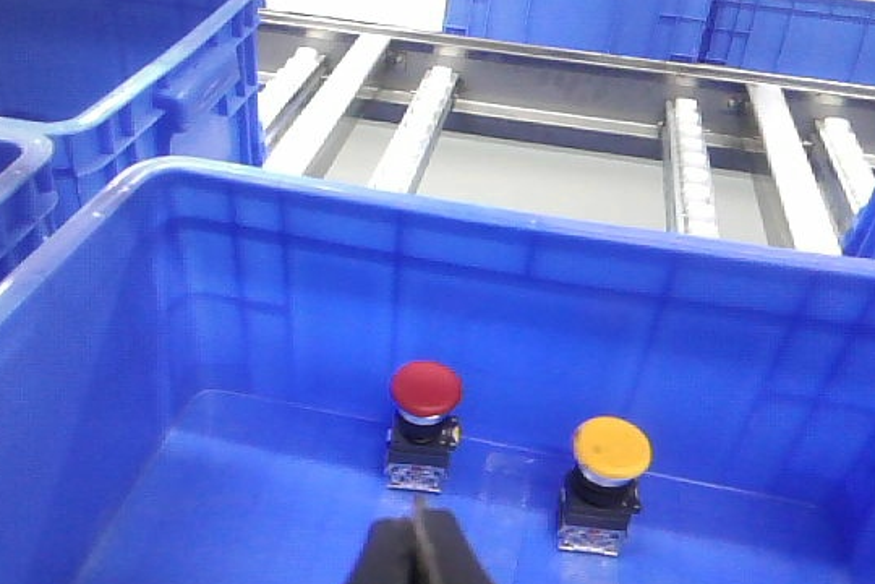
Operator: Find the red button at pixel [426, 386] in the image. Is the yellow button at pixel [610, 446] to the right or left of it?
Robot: right
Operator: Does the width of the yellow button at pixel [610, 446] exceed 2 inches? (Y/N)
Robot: N
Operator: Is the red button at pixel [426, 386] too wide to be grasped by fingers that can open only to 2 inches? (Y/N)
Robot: N
